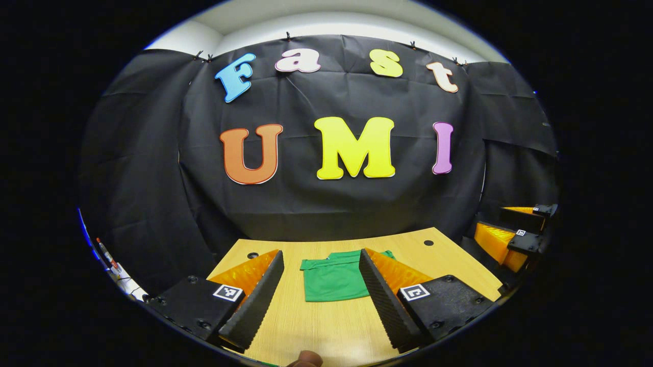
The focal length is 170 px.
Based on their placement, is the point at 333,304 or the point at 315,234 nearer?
the point at 333,304

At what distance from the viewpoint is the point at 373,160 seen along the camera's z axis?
2.247 feet

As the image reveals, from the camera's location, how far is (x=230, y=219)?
730 mm

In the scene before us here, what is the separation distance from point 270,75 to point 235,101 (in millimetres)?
228

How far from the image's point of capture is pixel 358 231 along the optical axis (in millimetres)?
762

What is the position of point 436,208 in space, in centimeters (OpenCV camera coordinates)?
(62.5, 13.6, 75.6)

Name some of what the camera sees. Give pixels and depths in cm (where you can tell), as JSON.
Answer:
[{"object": "wooden table", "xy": [326, 326]}, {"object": "green shirt", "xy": [332, 276], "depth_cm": 53.5}]

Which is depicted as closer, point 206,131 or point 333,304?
point 333,304

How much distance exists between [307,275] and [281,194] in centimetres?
40.9

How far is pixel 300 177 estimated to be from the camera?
69.9cm

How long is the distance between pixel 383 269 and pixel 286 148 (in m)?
0.659

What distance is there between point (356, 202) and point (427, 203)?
407 millimetres

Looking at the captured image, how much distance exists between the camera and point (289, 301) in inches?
16.08

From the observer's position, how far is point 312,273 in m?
0.558

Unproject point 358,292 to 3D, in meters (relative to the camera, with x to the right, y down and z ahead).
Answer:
(0.114, 0.409, 0.440)

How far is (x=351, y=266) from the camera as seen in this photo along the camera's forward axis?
1.918ft

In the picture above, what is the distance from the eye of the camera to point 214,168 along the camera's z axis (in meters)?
0.679
